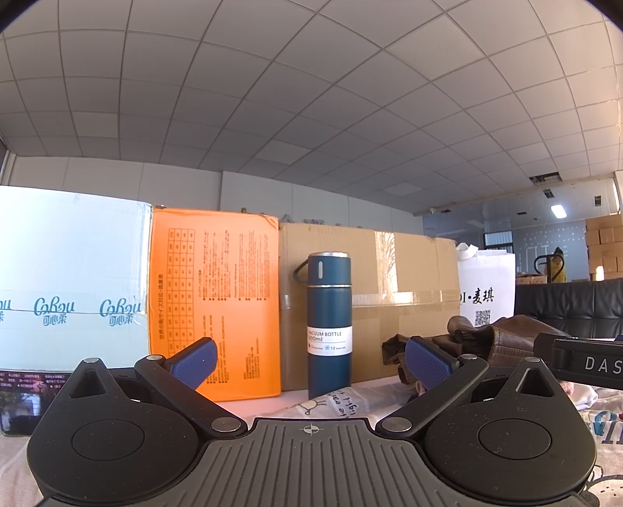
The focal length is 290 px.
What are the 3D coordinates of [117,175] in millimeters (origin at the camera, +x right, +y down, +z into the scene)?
(-2567, -1217, 3062)

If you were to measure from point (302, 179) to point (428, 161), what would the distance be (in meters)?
1.892

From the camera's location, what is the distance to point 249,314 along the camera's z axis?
1.378 ft

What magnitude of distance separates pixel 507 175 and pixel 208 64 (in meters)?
4.213

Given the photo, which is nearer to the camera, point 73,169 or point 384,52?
point 384,52

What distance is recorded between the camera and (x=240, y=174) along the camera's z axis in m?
3.989

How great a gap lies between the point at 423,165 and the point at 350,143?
1180mm

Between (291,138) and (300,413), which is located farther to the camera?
(291,138)

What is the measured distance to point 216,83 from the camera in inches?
79.21

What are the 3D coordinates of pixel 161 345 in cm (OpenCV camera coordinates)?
(-21.3, 10.9, 36.1)

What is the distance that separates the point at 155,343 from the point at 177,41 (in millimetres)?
2159

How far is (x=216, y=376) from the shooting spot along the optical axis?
388 mm

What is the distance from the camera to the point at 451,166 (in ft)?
11.774

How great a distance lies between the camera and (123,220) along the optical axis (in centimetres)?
29.5

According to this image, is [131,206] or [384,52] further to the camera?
[384,52]

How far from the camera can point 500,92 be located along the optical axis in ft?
6.100

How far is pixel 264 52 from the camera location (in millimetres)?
1698

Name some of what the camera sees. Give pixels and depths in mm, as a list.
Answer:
- white box (70, 272): 243 mm
- blue vacuum bottle (329, 324): 397 mm
- jacket (495, 343): 239 mm
- orange box (214, 300): 401 mm
